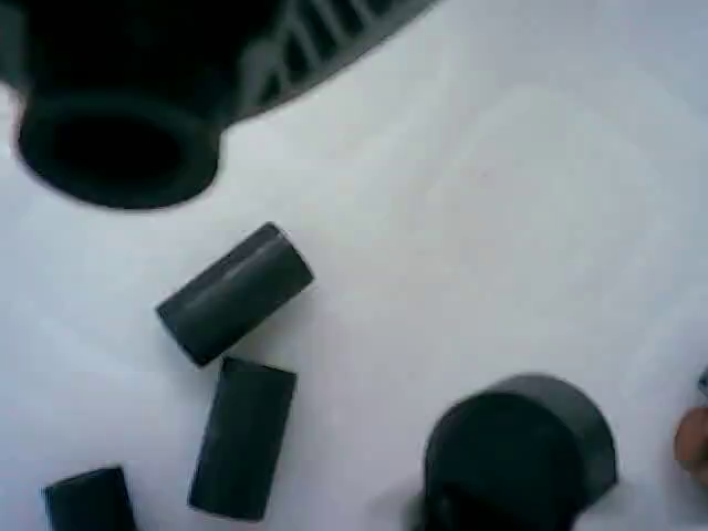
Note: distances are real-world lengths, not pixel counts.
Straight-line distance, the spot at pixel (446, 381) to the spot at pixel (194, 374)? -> 14.0 centimeters
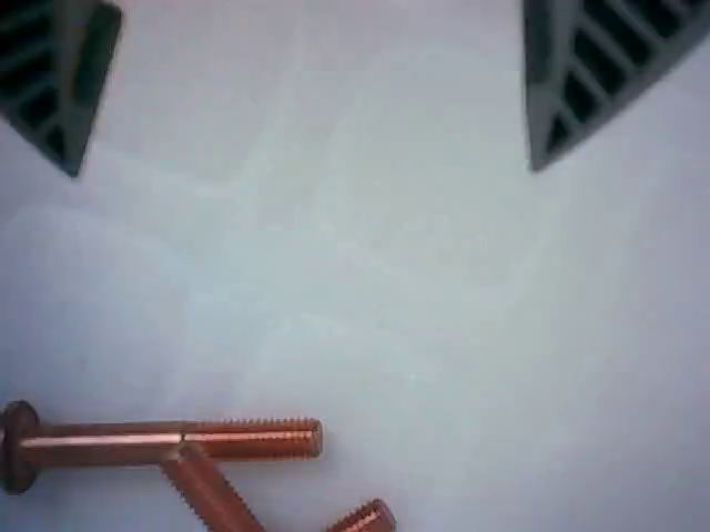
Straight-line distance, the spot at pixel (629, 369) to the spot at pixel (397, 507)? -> 13.8 centimeters
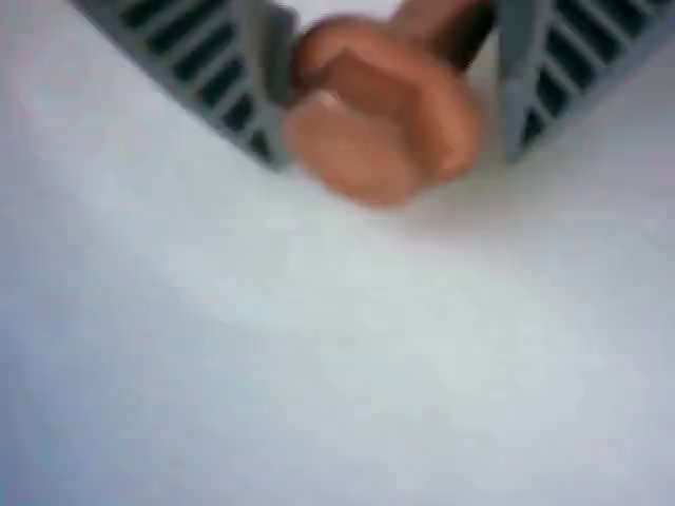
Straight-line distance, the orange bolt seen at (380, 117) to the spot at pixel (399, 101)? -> 0.4 centimeters
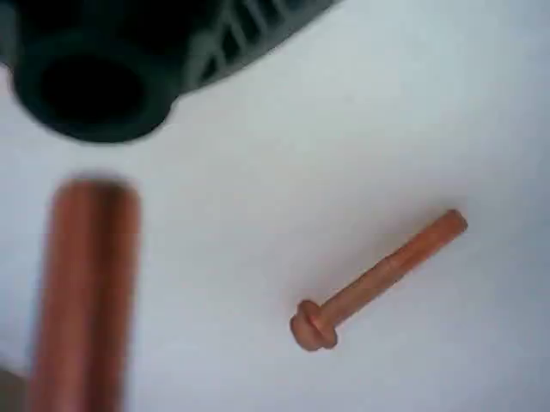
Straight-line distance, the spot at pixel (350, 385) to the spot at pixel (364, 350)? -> 2.9 centimeters
